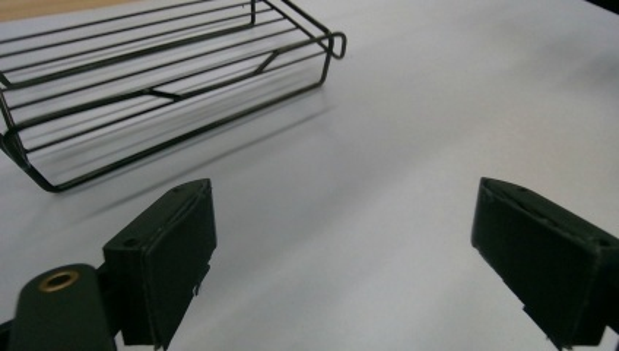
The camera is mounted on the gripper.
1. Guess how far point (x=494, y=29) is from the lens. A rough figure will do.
Close to 37 cm.
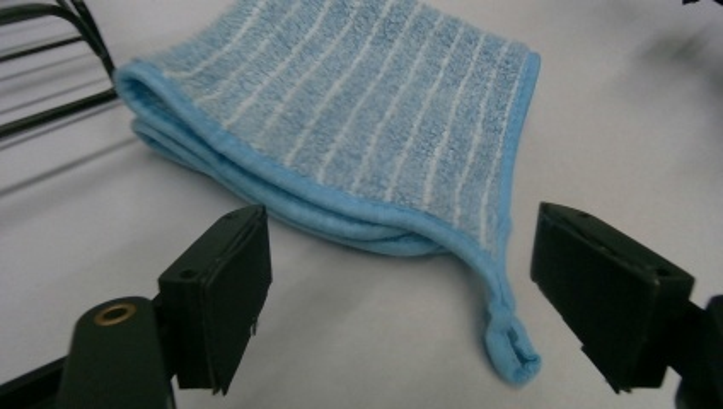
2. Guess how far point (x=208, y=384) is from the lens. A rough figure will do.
Close to 7 cm.
